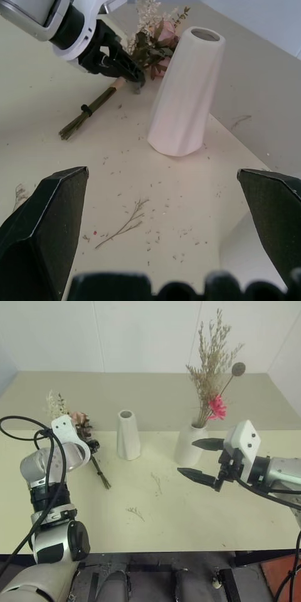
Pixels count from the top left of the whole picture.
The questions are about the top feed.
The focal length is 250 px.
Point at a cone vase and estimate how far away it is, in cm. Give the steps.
Pixel: (185, 94)
Edges: (170, 156), (200, 27)
Span in the image = sqrt((200 - 170)^2 + (156 - 27)^2) = 132 px
Real span: about 14.4 cm
Distance = focal length * real span / span in the image = 250 * 14.4 / 132 = 27.3 cm
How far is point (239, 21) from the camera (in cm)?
71.0
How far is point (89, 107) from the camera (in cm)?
32.9
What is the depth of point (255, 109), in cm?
41.8
